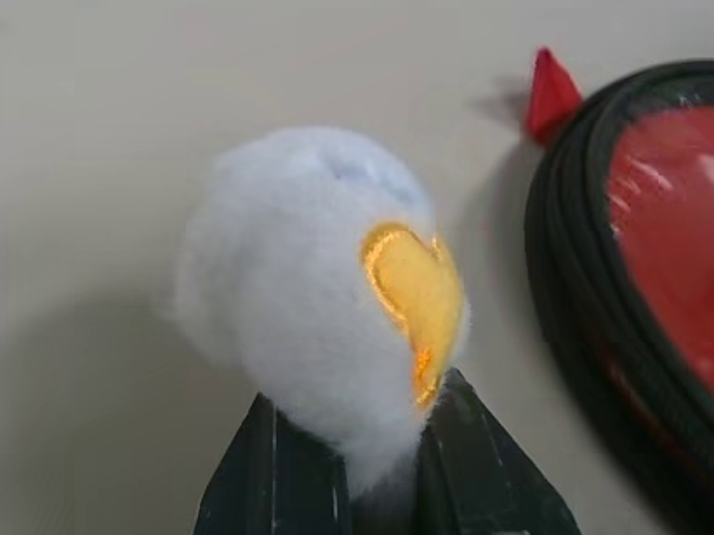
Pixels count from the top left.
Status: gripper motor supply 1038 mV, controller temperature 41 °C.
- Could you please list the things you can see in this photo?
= A fluffy white item with a yellow patch, dark gripper fingers, and a round red and black object with a small red tab, all over a pale surface.
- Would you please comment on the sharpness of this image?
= The image is rather soft and slightly blurry overall.
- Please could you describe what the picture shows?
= Dark gripper jaws are at a fluffy white plush item with a yellow patch, above a pale surface, with a round red object with a black rim off to the right.
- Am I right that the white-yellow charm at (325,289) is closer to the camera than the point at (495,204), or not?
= yes
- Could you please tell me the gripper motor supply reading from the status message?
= 1038 mV
